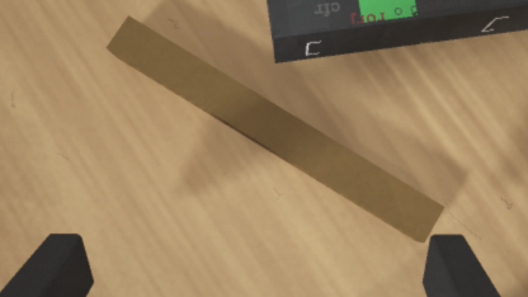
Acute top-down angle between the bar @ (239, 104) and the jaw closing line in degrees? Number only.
32
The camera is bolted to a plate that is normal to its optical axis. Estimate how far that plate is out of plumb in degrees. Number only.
81
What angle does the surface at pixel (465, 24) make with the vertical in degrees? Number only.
0
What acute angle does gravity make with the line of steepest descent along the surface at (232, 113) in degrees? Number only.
90
